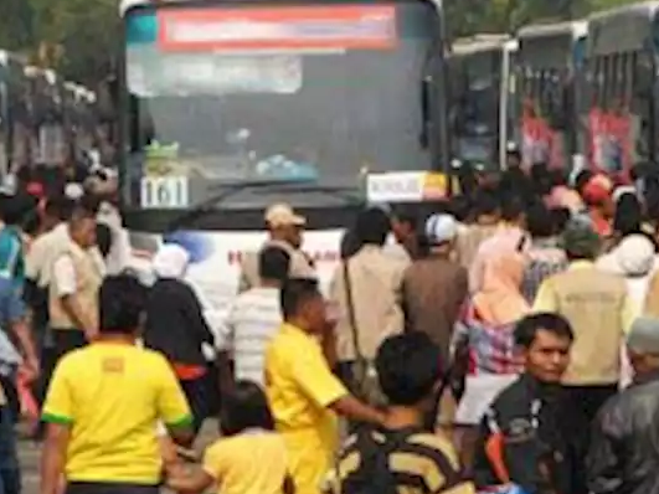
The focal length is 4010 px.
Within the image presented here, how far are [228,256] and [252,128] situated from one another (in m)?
1.06

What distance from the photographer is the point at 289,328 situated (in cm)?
1539

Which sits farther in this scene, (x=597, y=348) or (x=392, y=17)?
(x=392, y=17)

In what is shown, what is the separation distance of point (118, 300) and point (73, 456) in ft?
2.00

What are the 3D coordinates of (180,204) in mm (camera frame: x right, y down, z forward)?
(-1039, -299, 27947)

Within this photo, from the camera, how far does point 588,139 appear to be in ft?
153

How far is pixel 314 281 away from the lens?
627 inches

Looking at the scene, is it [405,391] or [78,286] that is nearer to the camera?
[405,391]

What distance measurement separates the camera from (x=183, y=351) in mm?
21129

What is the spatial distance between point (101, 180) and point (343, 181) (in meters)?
8.43

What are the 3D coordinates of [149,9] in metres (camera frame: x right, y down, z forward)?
(-1.29, -1.70, 28.70)

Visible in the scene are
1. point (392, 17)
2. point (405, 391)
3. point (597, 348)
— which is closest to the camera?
point (405, 391)

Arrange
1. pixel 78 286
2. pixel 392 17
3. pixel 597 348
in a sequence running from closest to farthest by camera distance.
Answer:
1. pixel 597 348
2. pixel 78 286
3. pixel 392 17

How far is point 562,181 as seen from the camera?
30.9 metres

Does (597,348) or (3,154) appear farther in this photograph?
(3,154)

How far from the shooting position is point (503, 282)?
19.3 metres

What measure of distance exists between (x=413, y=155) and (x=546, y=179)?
1.64 m

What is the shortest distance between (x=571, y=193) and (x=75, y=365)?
12913 mm

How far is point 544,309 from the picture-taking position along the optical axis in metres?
17.9

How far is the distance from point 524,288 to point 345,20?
900 cm

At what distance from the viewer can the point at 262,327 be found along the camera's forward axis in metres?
19.1

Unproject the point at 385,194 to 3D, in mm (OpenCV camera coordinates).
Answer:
(387, -366, 27797)

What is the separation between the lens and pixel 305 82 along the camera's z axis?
1115 inches
